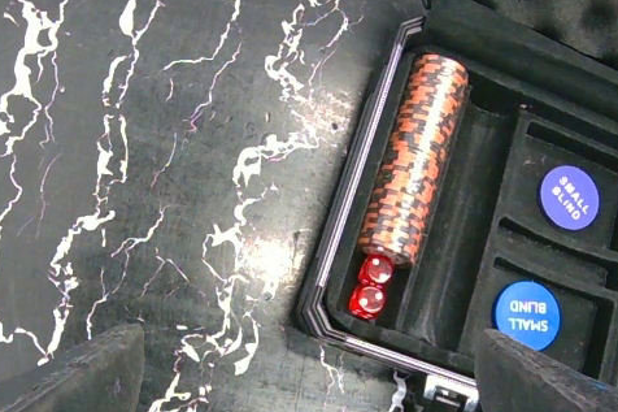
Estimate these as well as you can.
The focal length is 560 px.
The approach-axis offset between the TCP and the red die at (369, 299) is 13cm.
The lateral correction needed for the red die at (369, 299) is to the right.
